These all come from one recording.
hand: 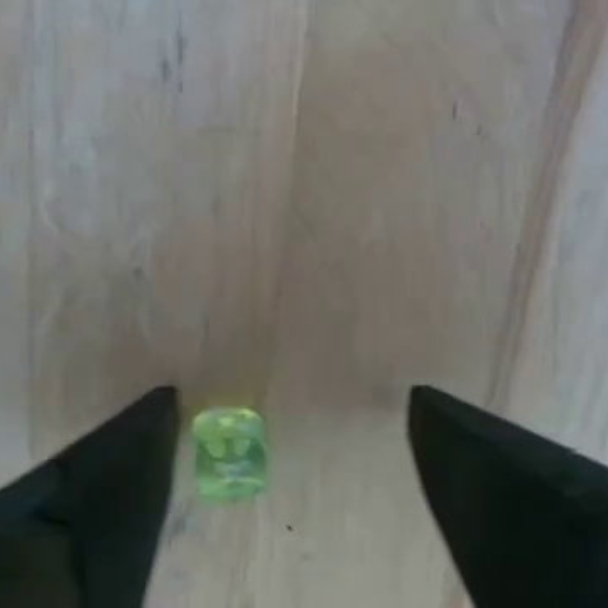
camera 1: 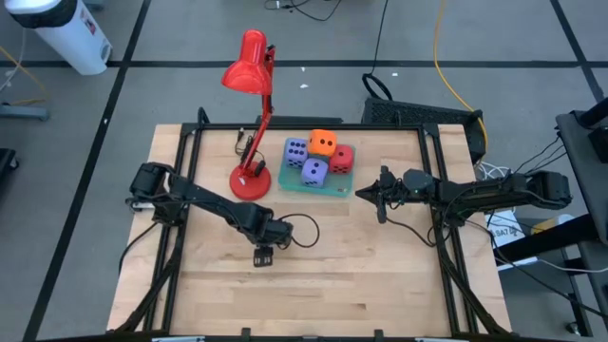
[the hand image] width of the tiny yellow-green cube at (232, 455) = 0.014 metres
